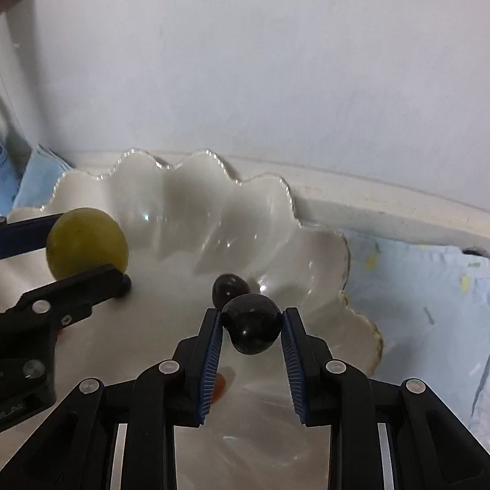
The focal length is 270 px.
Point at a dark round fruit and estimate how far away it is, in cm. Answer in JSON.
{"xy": [251, 317], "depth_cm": 11.0}
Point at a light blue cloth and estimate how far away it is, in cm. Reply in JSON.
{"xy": [436, 304], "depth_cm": 18.4}
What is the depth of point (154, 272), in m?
0.21
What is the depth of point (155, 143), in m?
0.22
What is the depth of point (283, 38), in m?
0.13
